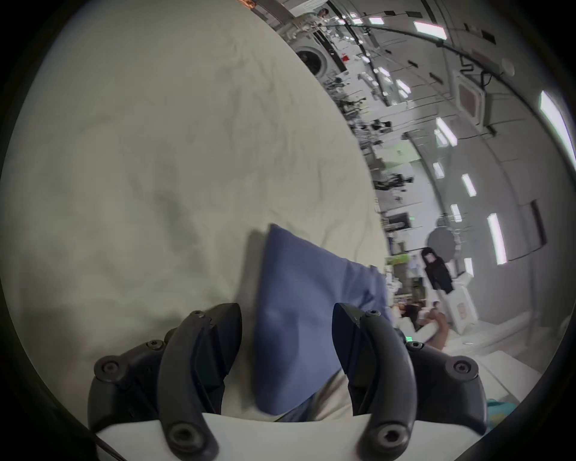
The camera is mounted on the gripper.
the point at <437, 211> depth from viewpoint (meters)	3.76
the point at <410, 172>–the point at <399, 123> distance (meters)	2.66
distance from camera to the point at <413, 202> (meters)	4.20
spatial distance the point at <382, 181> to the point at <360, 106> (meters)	4.17
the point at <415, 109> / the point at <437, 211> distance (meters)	4.23
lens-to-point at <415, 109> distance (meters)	4.26
